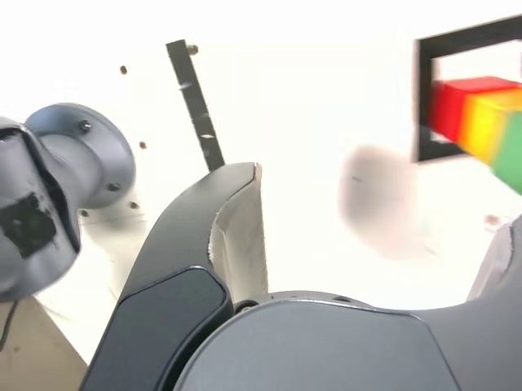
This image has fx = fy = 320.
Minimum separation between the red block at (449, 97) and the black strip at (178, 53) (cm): 18.4
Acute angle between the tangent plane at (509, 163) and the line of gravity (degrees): 2
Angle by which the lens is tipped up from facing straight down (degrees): 30
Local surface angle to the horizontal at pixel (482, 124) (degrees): 84
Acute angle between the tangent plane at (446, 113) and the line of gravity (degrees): 4
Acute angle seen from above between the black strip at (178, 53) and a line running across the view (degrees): 76
